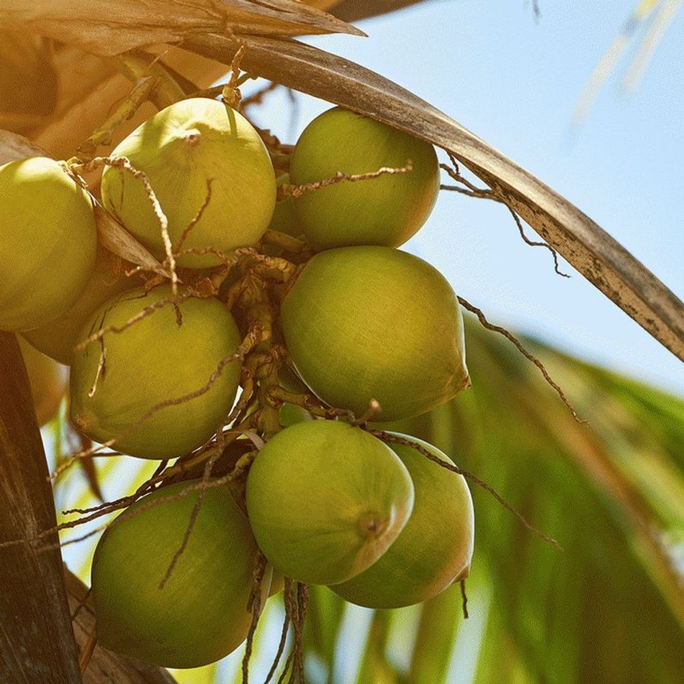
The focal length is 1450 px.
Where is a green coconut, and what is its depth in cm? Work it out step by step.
Location: (375, 331)
Endpoints: (295, 283), (467, 386)
Apparent span = sqrt((467 - 295)^2 + (386 - 283)^2) = 200 px
Actual span: about 21.0 cm
Depth = focal length * actual span / apparent span = 1450 * 21.0 / 200 = 152.2 cm
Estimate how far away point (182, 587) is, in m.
1.48
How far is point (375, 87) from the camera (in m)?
1.54
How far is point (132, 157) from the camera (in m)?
1.50
